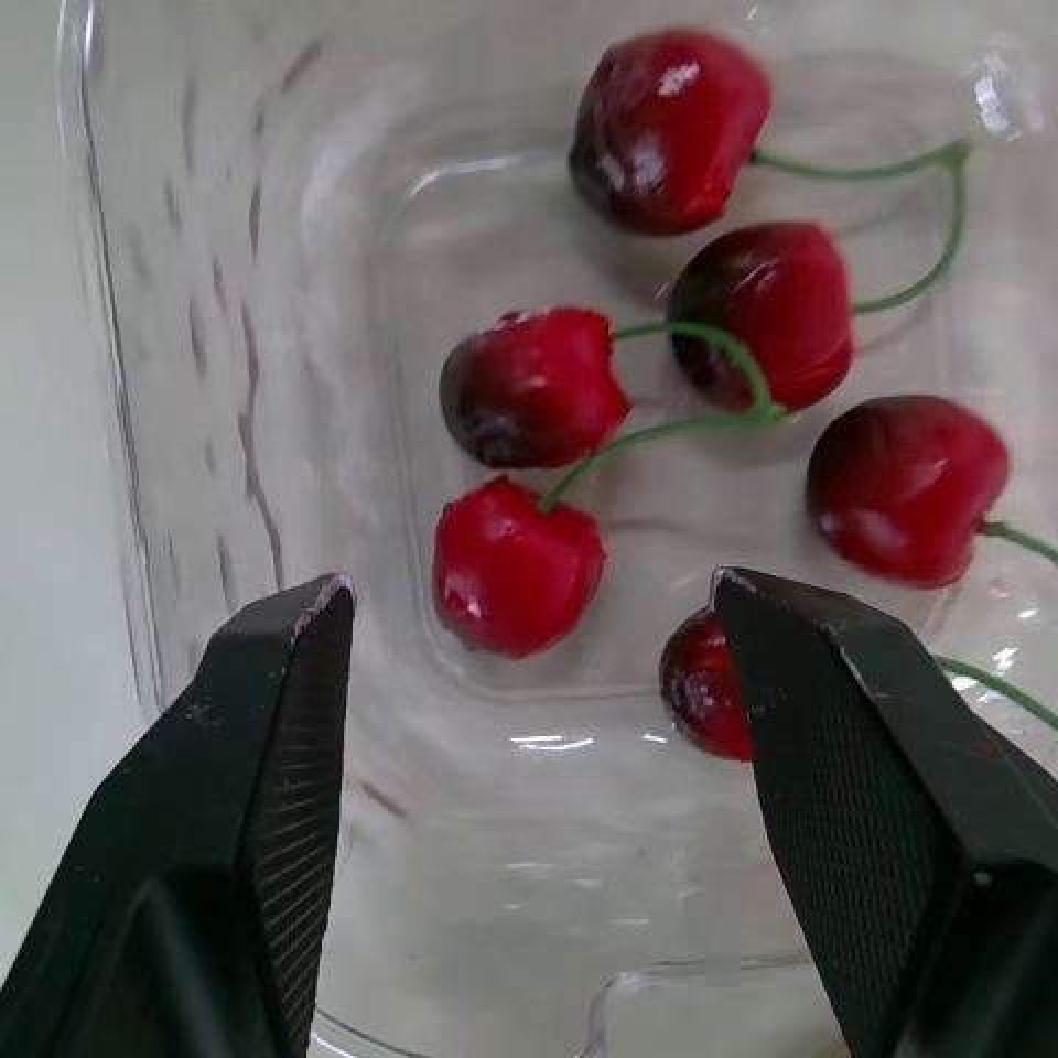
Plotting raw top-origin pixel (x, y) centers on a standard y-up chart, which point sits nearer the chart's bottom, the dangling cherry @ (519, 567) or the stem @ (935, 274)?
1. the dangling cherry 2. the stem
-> 2
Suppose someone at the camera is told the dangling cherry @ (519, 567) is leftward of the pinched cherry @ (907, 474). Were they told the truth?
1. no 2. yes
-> 2
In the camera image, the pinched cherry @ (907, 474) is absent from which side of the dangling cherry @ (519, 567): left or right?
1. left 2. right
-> 1
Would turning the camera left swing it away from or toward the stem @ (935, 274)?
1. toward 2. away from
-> 2
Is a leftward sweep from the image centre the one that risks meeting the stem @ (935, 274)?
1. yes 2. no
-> 2
